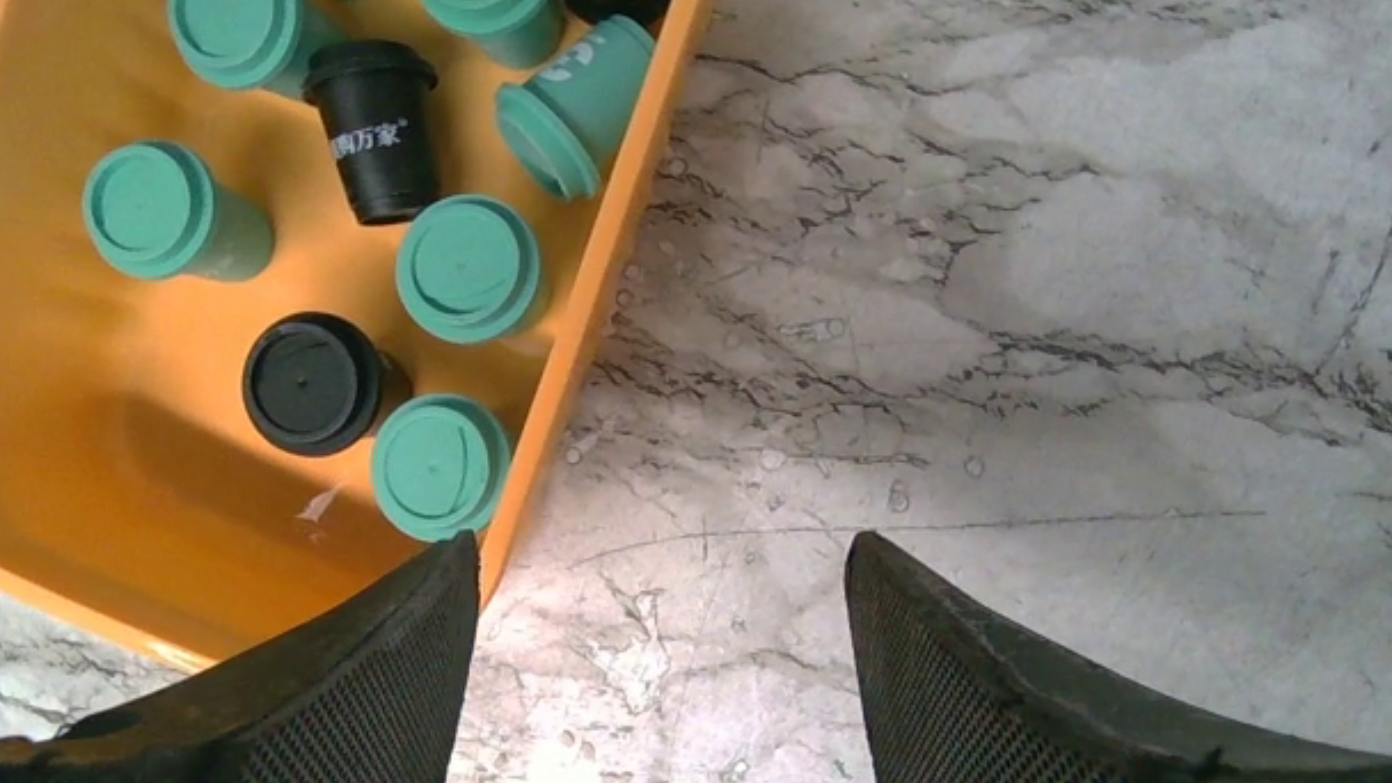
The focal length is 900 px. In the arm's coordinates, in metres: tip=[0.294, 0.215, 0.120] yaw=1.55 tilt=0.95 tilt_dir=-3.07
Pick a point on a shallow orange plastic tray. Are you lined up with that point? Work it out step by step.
Shallow orange plastic tray: at (76, 472)
Where the gripper would land if it went straight down: (710, 541)
Gap right in the picture ≈ -0.178 m
Gap up in the picture ≈ 0.020 m
Picture right, in the arm's axes = (cos(yaw), sin(yaw)) = (cos(1.55), sin(1.55)) = (0.021, 1.000)
Picture up, in the arm's axes = (-sin(yaw), cos(yaw)) = (-1.000, 0.021)
Move = gap right · picture right + gap up · picture up = -0.178 · (0.021, 1.000) + 0.020 · (-1.000, 0.021) = (-0.024, -0.178) m
New position = tip + move = (0.294, 0.215) + (-0.024, -0.178) = (0.270, 0.037) m
Distance to move = √((-0.024)² + (-0.178)²) = 0.180 m
Lined up (within 0.02 m)? 0.180 ≥ 0.02, so no
